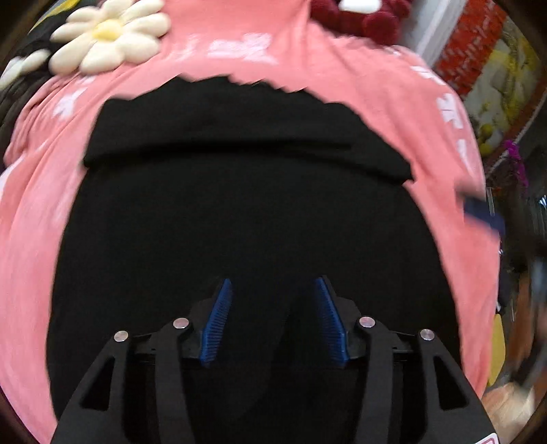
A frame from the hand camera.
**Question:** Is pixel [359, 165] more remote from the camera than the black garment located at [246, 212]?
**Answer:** Yes

